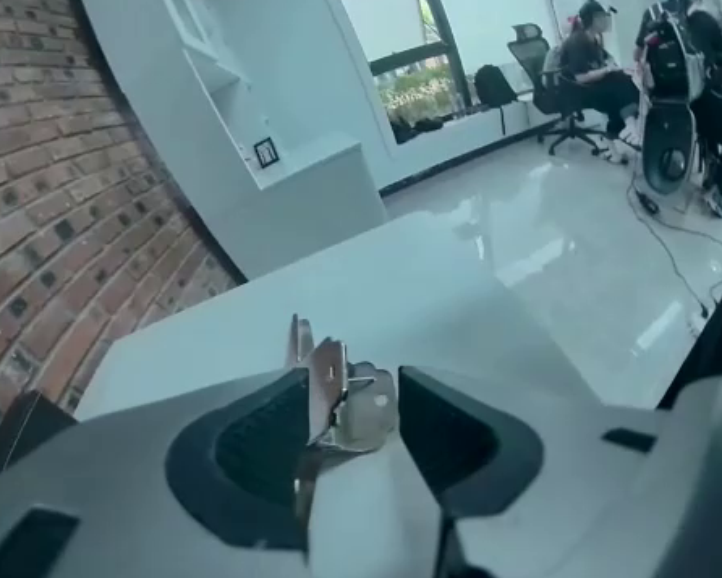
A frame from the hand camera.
1. How far does the camera sit from the spot at pixel (322, 62)?
(A) 130.8 centimetres
(B) 71.9 centimetres
A
2. From where the camera stands, is the spot at pixel (476, 117) or the spot at pixel (276, 177) closer?
(A) the spot at pixel (276, 177)
(B) the spot at pixel (476, 117)
A
3. The spot at pixel (288, 156) is it farther from camera than the spot at pixel (177, 59)?
(A) No
(B) Yes
B
